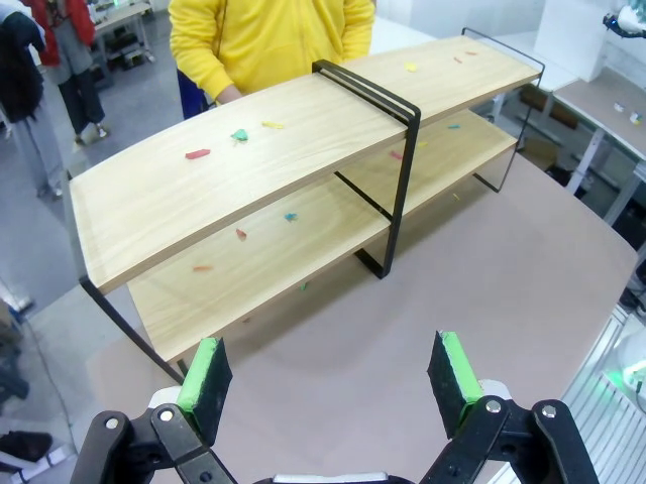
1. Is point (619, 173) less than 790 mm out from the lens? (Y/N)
N
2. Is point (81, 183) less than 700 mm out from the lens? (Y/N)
Y
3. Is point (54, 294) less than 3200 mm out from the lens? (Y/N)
Y
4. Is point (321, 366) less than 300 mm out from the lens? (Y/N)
N
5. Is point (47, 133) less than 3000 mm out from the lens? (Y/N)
Y
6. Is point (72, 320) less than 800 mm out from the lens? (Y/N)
N
